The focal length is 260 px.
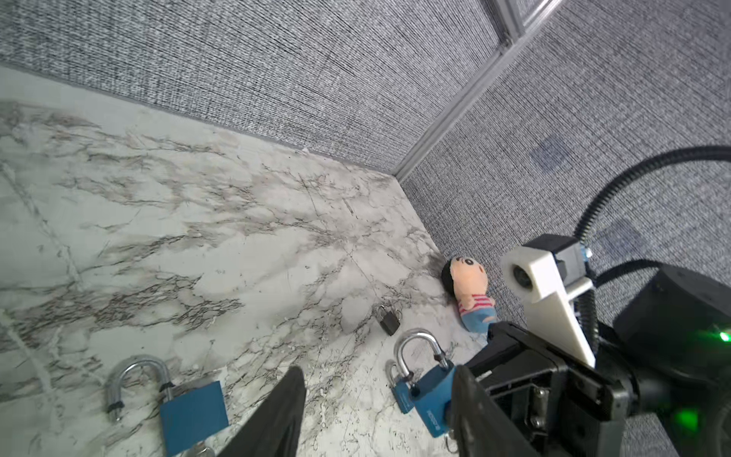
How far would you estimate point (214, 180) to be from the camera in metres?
0.387

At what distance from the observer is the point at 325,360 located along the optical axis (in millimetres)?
336

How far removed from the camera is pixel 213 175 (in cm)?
39.1

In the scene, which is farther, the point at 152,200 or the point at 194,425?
the point at 152,200

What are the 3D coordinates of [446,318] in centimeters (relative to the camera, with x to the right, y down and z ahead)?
(15.5, 17.6, 57.0)

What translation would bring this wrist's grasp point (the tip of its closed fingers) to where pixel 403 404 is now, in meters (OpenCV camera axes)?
(0.038, 0.176, 0.270)

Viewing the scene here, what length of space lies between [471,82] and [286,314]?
0.749 metres

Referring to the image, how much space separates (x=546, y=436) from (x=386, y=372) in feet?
0.796

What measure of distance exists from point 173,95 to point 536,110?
78.0cm

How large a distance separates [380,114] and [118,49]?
497 mm

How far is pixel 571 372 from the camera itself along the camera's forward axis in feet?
0.593

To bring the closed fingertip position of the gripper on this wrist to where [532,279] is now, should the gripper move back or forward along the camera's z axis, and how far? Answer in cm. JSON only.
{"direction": "forward", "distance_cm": 8.5}

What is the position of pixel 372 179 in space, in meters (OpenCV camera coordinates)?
(-0.012, -0.145, 0.728)

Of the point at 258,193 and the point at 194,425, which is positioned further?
the point at 258,193

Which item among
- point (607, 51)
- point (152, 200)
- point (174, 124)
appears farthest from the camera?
point (607, 51)

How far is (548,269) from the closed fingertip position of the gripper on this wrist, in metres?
0.149

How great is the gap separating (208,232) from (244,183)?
115 mm

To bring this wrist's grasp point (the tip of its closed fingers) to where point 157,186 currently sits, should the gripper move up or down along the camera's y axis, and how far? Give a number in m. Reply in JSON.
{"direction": "up", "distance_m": 0.108}

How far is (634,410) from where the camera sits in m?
0.199

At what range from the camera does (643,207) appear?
0.526 m

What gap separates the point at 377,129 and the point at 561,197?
1.606 ft

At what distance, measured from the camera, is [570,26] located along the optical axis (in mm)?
607

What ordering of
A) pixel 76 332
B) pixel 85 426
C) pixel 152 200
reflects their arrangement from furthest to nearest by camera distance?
1. pixel 152 200
2. pixel 76 332
3. pixel 85 426

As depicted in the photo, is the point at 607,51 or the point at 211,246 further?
the point at 607,51

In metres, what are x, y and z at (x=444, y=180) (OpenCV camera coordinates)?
(0.213, -0.158, 0.808)

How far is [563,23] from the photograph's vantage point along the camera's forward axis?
0.615 m

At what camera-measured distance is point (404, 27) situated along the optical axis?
53.2cm
